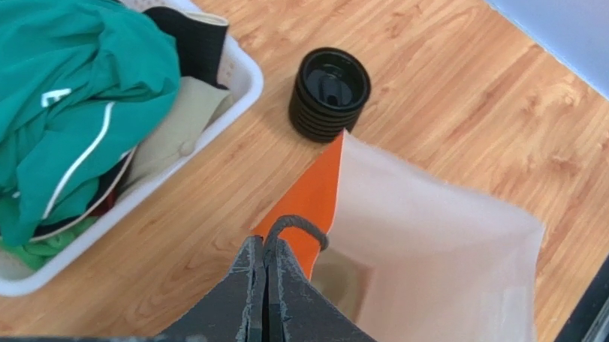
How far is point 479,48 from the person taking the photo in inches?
30.45

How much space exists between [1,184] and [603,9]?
2.733 feet

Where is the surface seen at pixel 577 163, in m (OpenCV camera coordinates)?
(0.389, -0.009, 0.724)

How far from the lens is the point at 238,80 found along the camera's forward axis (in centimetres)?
55.8

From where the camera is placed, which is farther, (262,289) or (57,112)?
(57,112)

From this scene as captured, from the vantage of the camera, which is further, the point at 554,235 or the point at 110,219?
the point at 554,235

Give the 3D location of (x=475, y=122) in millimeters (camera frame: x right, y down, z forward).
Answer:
(241, -68, 714)

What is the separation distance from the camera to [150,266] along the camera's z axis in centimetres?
53.5

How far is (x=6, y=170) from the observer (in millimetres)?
400

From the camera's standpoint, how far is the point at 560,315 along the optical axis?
622 mm

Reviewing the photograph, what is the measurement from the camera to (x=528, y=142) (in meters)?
0.72

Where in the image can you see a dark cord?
(298, 223)

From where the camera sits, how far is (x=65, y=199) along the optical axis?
1.393ft

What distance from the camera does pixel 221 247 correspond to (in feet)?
1.84

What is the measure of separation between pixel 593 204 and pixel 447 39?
12.40 inches

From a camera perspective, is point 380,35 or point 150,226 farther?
point 380,35

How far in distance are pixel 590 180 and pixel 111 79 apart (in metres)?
0.65
